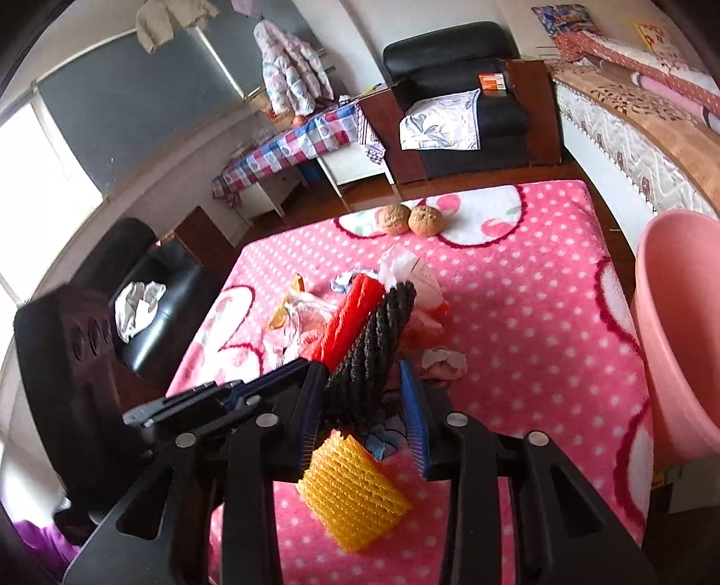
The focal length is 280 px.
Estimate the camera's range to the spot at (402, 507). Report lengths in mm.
It's roughly 127 mm from the lens.
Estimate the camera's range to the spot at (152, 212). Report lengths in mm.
It's roughly 1362 mm from the lens.
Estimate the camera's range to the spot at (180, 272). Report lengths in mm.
It's roughly 1098 mm from the lens.
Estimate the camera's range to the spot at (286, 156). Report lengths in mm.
It's roughly 1472 mm from the lens.
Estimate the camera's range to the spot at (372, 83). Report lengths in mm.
It's roughly 1480 mm from the lens.
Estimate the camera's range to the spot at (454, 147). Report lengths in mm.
It's roughly 1090 mm from the lens.
